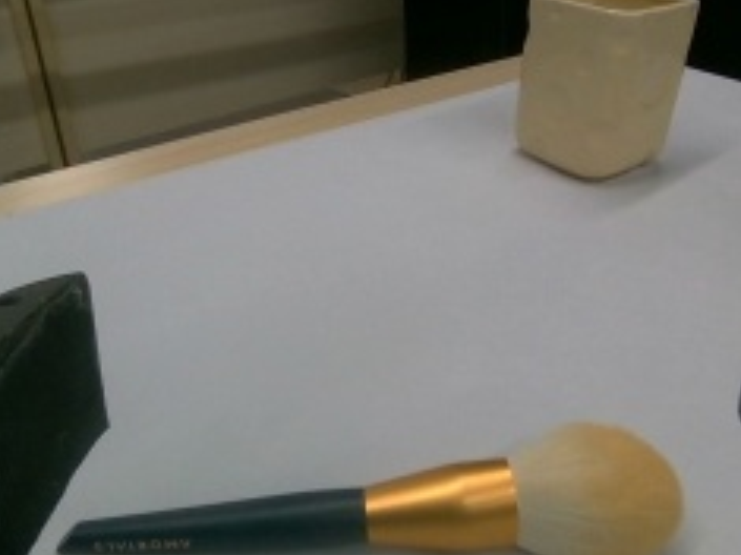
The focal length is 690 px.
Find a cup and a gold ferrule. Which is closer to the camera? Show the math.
Cup: at (610, 26), depth ≈ 38.7 cm
Gold ferrule: at (443, 509), depth ≈ 20.8 cm
Depths: 20.8 < 38.7
Answer: gold ferrule
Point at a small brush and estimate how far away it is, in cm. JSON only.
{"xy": [578, 502], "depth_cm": 19.8}
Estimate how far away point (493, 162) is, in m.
0.468
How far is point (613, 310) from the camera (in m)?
0.326
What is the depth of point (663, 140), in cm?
45.2
